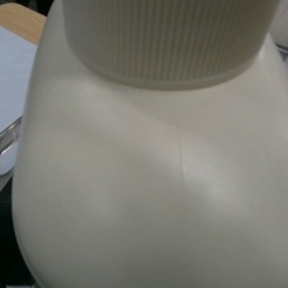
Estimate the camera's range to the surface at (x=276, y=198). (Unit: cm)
6.5 cm

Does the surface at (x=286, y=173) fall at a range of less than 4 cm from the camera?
Nope

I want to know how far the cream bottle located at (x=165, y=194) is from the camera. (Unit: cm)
5.9 cm

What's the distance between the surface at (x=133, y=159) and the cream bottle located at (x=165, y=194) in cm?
0.9 cm

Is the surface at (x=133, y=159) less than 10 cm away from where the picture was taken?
Yep

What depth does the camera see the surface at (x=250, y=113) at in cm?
6.9 cm

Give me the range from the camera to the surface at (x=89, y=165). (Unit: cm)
6.1 cm

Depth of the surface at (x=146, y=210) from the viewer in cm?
5.8 cm

